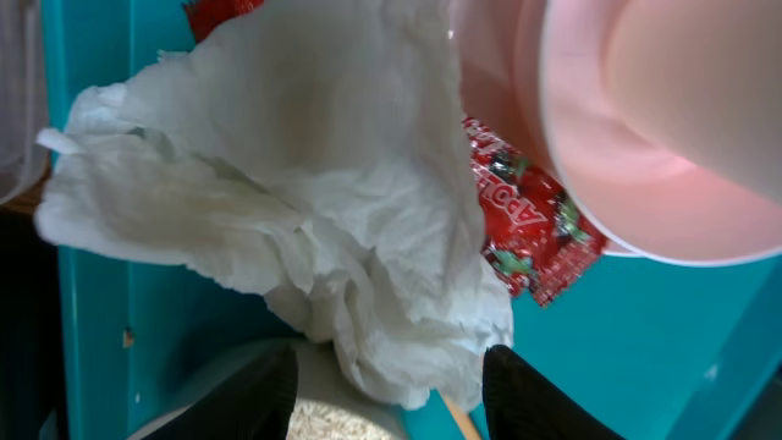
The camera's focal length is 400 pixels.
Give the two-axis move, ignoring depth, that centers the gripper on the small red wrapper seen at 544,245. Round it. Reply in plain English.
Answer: To line the gripper up with the small red wrapper seen at 544,245, it should move 0.05m right and 0.01m up.
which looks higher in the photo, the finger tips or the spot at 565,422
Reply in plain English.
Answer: In the photo, the finger tips appear higher than the spot at 565,422.
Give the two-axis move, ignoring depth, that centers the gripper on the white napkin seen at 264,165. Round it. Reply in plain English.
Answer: To line the gripper up with the white napkin, it should move 0.03m left and 0.04m up.
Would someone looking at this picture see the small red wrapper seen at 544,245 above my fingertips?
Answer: Yes.
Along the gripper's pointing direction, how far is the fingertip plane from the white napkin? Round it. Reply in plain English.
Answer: The remaining forward travel before the fingers are even with the white napkin is 0.03m.
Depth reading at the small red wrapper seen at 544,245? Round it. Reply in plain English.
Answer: In this image, the depth of the small red wrapper seen at 544,245 is roughly 0.12m.
